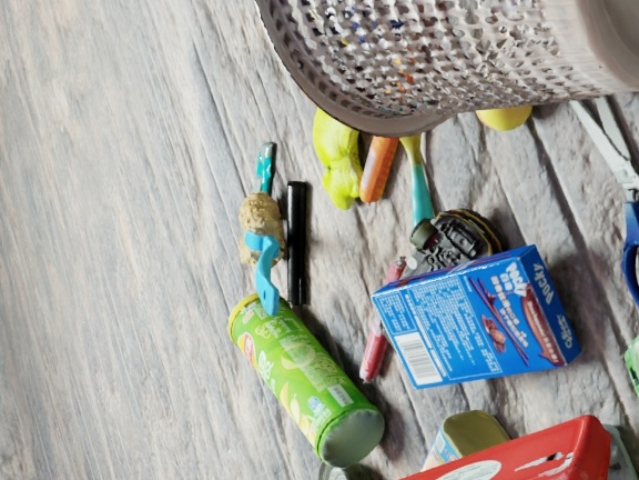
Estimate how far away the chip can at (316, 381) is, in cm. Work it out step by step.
Edges: (239, 302), (369, 454)
Physical size across the view ≈ 19.9 cm
Apparent size = sqrt((369 - 239)^2 + (454 - 302)^2) = 200 px
Focal length ≈ 1020 px
Distance from the camera = focal length * physical size / apparent size = 1020 * 19.9 / 200 = 101.5 cm
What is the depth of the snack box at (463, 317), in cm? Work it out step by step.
Edges: (392, 345), (561, 300)
Physical size across the view ≈ 12.8 cm
Apparent size = sqrt((561 - 392)^2 + (345 - 300)^2) = 175 px
Distance from the camera = focal length * physical size / apparent size = 1020 * 12.8 / 175 = 74.6 cm
